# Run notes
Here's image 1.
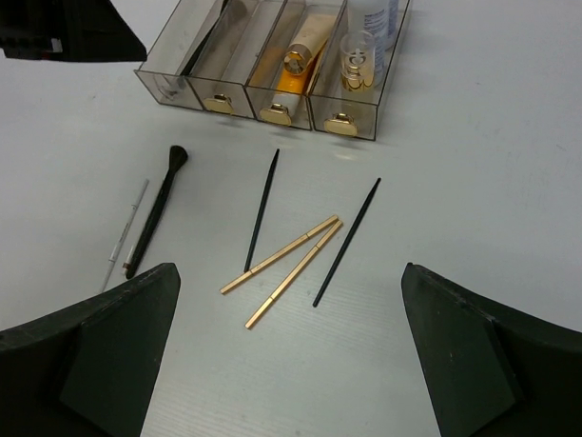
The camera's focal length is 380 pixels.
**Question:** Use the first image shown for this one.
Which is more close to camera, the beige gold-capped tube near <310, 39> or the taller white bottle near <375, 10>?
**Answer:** taller white bottle

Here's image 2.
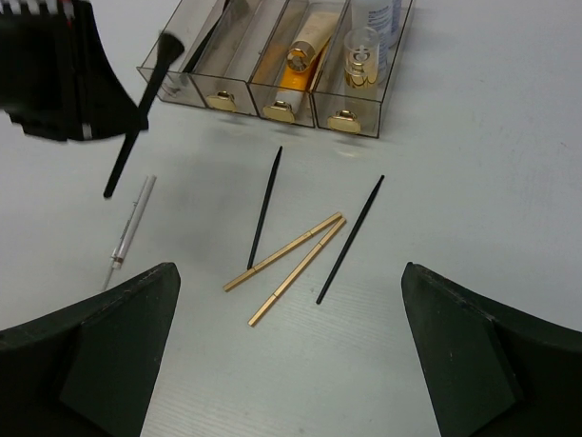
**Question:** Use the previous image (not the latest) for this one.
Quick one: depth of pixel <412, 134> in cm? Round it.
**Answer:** 45

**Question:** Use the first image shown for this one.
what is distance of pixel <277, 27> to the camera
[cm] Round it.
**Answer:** 49

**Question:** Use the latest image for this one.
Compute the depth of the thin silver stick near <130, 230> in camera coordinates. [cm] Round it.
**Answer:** 46

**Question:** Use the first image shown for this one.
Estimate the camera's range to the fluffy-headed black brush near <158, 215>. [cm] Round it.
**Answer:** 46

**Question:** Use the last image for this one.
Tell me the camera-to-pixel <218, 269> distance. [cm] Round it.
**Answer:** 42

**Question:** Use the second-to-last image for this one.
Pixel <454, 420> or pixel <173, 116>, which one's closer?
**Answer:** pixel <454, 420>

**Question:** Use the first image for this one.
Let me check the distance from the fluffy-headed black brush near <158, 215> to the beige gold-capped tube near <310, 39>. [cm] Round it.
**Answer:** 29

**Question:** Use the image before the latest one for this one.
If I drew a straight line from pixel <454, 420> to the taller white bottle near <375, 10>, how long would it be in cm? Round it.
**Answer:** 39

